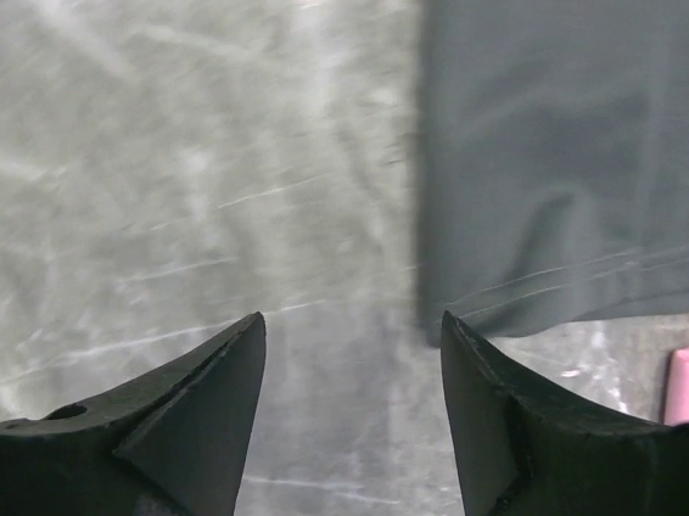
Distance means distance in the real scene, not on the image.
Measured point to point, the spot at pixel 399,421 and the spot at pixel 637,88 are 16.3 centimeters apart.
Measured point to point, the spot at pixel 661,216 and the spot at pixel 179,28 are 19.8 centimeters apart.
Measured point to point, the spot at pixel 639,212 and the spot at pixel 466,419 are 14.3 centimeters apart.
